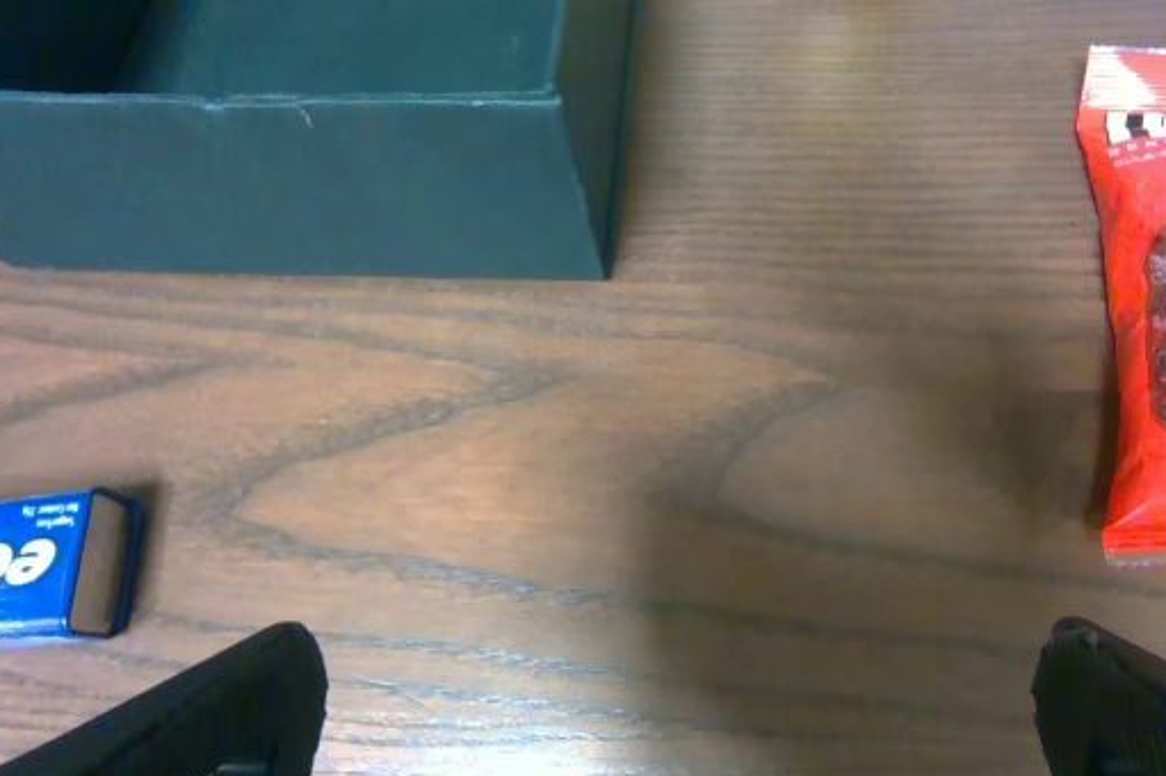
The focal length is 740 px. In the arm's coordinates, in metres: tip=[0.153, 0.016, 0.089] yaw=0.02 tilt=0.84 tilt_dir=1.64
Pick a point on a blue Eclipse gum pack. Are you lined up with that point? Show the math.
Blue Eclipse gum pack: pixel (44, 548)
Going straight down, the gripper lands at: (694, 702)
Gap right in the picture ≈ -0.166 m
Gap up in the picture ≈ 0.034 m
Picture right, in the arm's axes = (cos(yaw), sin(yaw)) = (cos(0.02), sin(0.02)) = (1.000, 0.020)
Picture up, in the arm's axes = (-sin(yaw), cos(yaw)) = (-0.020, 1.000)
Move = gap right · picture right + gap up · picture up = -0.166 · (1.000, 0.020) + 0.034 · (-0.020, 1.000) = (-0.167, 0.031) m
New position = tip + move = (0.153, 0.016) + (-0.167, 0.031) = (-0.014, 0.047) m
Length of the move = √((-0.167)² + 0.031²) = 0.170 m
Lined up (within 0.02 m)? 0.170 ≥ 0.02, so no
